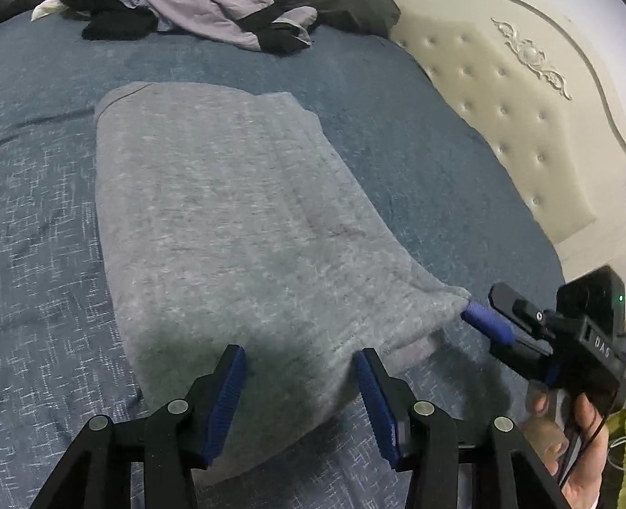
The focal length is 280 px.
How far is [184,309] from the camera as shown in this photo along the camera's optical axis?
5.05 inches

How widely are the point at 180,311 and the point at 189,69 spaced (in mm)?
343

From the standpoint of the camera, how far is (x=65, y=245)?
144mm

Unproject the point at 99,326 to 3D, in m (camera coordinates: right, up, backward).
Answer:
(-0.132, -0.040, -0.139)

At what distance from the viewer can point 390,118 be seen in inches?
20.31

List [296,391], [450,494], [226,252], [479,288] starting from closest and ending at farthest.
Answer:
1. [450,494]
2. [296,391]
3. [226,252]
4. [479,288]

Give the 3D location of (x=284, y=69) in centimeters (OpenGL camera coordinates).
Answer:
(-4.4, 31.9, -41.9)

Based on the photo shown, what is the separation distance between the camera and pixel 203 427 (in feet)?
0.21

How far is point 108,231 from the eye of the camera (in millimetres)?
133

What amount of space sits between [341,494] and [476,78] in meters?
1.07

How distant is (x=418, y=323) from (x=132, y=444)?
6.16 inches

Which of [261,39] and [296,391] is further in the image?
[261,39]

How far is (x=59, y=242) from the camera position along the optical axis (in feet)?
0.47

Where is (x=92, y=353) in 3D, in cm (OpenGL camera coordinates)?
(-13.2, -5.6, -12.9)

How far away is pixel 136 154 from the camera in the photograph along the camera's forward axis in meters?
0.16

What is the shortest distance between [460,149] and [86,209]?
739 mm

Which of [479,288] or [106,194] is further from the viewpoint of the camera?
[479,288]

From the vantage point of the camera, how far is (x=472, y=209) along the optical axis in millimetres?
482

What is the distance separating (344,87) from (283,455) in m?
0.57

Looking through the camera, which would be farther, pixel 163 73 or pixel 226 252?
pixel 163 73

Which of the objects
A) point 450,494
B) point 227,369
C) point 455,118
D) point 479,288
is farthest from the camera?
point 455,118

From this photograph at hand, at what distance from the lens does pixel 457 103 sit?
0.79 metres

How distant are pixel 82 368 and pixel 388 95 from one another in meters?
0.71
